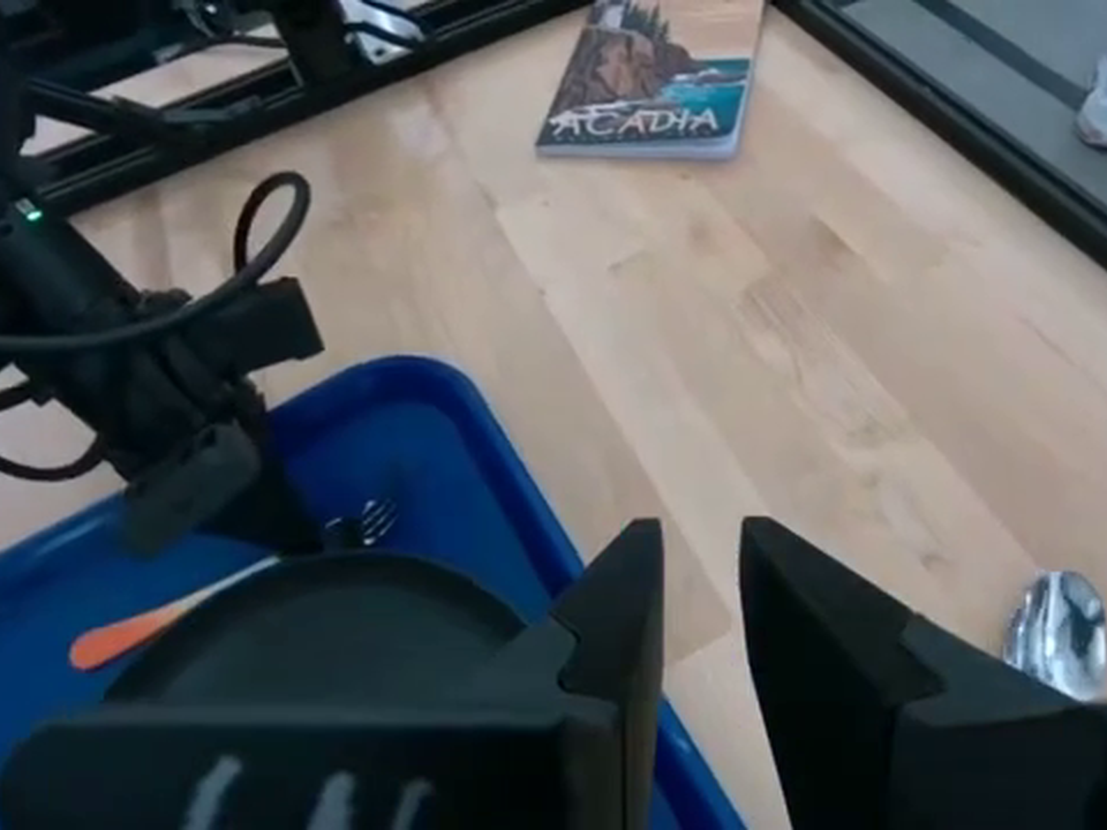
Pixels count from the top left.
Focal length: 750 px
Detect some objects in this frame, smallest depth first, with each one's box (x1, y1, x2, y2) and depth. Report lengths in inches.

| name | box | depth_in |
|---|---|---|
| metal spoon | [1003, 572, 1107, 701] | 12.7 |
| black plate | [106, 551, 524, 705] | 14.3 |
| fork with orange handle | [69, 500, 397, 671] | 15.4 |
| Acadia book | [537, 0, 766, 159] | 23.0 |

